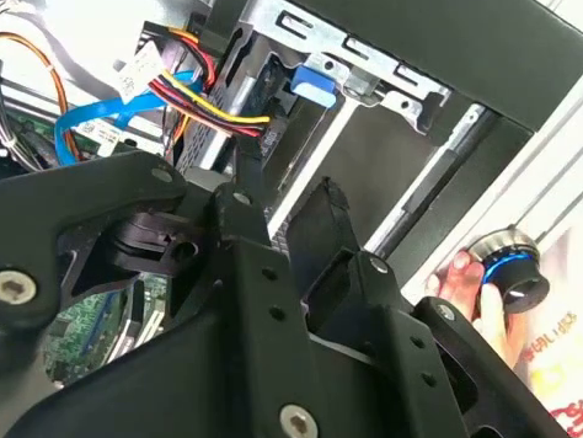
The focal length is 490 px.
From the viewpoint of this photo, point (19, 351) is 6.2 centimeters away.
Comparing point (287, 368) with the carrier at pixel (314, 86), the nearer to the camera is point (287, 368).
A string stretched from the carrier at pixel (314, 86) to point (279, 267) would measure 10.0 centimeters.
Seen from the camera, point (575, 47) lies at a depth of 17.5 centimeters.
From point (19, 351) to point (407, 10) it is 14.5 centimeters.
